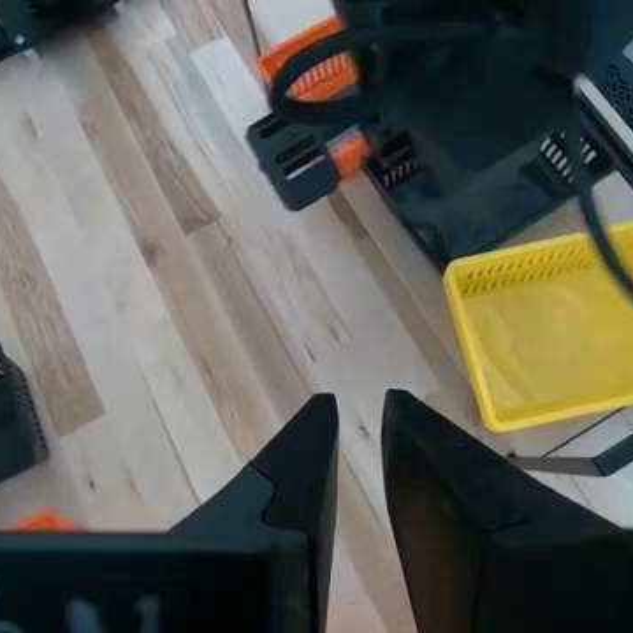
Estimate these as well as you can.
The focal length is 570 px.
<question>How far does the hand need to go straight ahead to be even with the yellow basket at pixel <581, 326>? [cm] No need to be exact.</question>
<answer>The yellow basket at pixel <581, 326>: 29 centimeters.</answer>
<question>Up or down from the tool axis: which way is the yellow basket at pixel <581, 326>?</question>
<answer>Shift down.</answer>
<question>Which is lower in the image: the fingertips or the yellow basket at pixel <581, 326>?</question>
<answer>The fingertips are lower in the image.</answer>
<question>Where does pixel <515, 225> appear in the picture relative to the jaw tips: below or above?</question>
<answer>Pixel <515, 225> appears above the jaw tips in the picture.</answer>
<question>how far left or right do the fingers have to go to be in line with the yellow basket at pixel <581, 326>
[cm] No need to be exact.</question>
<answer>Should be 19 centimeters to the right.</answer>
